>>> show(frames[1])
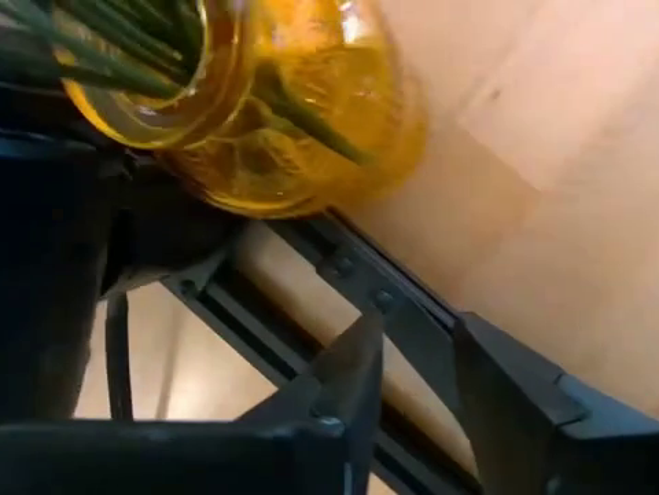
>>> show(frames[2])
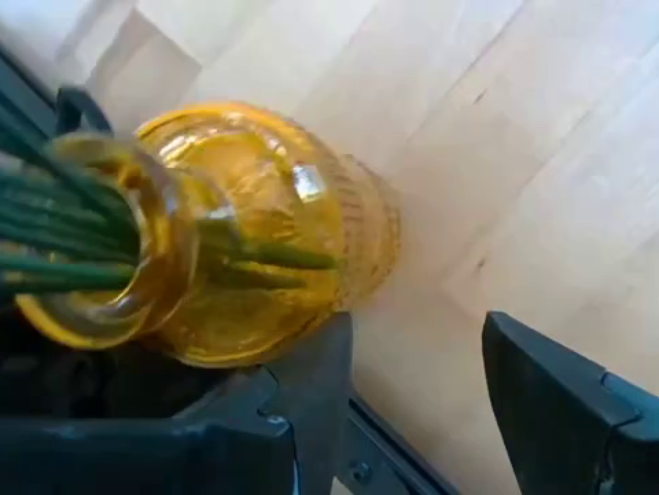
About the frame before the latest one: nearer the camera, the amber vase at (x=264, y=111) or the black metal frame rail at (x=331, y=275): amber vase
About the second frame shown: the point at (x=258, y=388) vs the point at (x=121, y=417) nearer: point at (x=258, y=388)
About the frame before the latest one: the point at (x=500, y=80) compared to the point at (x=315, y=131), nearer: point at (x=315, y=131)
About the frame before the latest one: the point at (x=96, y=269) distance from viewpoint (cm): 9
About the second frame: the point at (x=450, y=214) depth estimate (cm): 18
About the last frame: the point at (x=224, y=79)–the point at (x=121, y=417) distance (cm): 15
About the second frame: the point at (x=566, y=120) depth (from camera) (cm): 16
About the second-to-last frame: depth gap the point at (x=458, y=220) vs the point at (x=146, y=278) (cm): 4
